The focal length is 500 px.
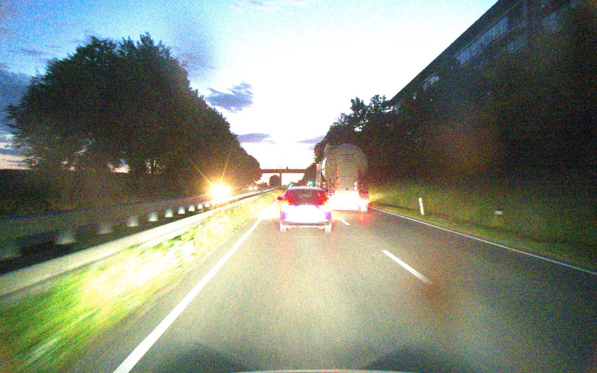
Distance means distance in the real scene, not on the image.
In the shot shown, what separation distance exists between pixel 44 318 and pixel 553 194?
21.6 meters

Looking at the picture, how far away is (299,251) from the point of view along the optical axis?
11818 millimetres

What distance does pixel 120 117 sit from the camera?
41.0 meters

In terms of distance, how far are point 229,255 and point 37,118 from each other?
2882 cm

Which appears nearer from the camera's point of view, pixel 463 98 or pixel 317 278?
pixel 317 278

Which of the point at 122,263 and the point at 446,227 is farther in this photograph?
the point at 446,227

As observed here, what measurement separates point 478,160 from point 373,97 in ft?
69.0

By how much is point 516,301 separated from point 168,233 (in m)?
6.38

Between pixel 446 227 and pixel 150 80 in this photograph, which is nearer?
pixel 446 227

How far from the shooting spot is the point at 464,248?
41.6 feet

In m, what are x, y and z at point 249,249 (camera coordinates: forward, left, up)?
(12.10, 1.31, -1.51)

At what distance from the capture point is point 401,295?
23.5ft

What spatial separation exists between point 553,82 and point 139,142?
115 ft

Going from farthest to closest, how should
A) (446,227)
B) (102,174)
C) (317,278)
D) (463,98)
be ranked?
1. (102,174)
2. (463,98)
3. (446,227)
4. (317,278)

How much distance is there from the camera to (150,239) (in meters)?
8.84

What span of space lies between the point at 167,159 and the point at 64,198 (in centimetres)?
2642

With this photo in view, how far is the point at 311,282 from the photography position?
7.98m

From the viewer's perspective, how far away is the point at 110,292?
5311 mm

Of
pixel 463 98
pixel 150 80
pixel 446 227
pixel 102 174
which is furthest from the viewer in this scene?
pixel 150 80

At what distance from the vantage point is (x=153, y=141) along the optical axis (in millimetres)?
52224

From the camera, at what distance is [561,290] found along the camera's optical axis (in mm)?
7663

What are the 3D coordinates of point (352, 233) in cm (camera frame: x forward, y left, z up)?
(1610, -158, -154)

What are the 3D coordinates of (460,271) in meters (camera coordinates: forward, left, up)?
(9.23, -2.89, -1.54)
